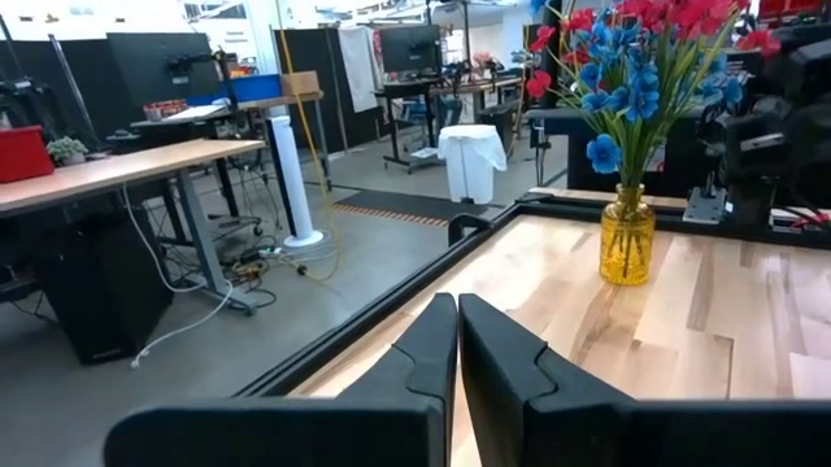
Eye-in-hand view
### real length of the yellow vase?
approximately 12.5 cm

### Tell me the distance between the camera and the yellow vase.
approximately 53.2 cm

